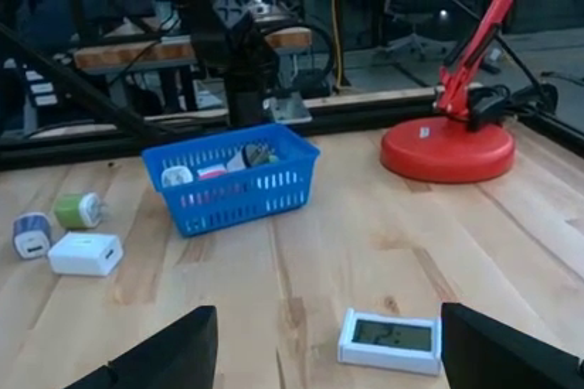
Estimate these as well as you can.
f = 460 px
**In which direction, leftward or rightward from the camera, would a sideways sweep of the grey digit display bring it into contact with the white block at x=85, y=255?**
Leftward.

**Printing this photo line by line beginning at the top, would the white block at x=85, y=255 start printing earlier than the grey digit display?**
Yes.

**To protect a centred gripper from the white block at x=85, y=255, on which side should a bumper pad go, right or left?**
Left.

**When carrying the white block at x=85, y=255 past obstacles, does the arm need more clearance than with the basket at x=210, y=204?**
No.

